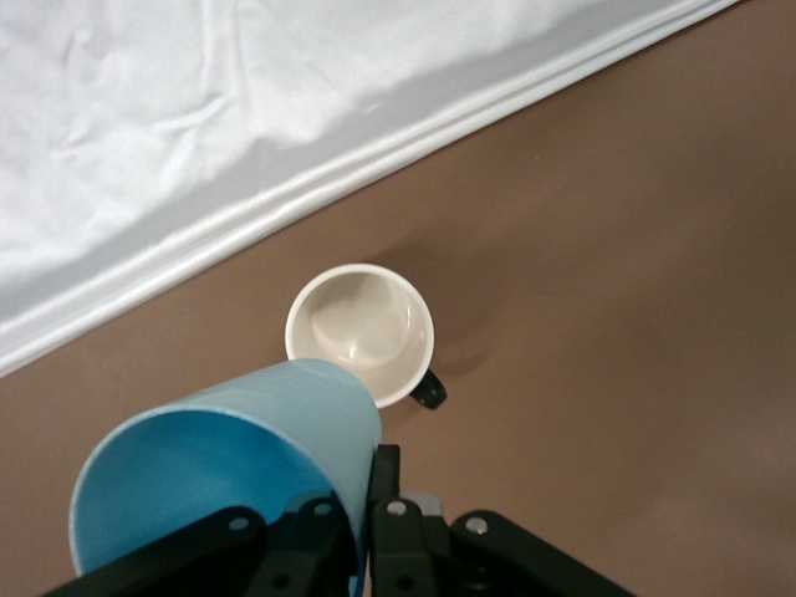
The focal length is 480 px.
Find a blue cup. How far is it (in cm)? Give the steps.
Location: (282, 432)
Edge pixels: (89, 457), (368, 479)
Size in pixels = sqrt((368 - 89)^2 + (479 - 457)^2) = 280 px
Physical size ≈ 7.1 cm
Depth = focal length * physical size / size in pixels = 480 * 7.1 / 280 = 12.2 cm
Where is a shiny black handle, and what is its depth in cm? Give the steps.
Location: (429, 392)
Edge pixels: (418, 402), (439, 381)
Size in pixels = sqrt((439 - 418)^2 + (402 - 381)^2) = 30 px
Physical size ≈ 2.2 cm
Depth = focal length * physical size / size in pixels = 480 * 2.2 / 30 = 35.2 cm
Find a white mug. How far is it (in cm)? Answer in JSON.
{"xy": [361, 317], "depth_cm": 38.6}
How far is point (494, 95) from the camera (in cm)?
36.3
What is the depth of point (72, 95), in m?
0.359
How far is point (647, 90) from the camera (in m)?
0.375
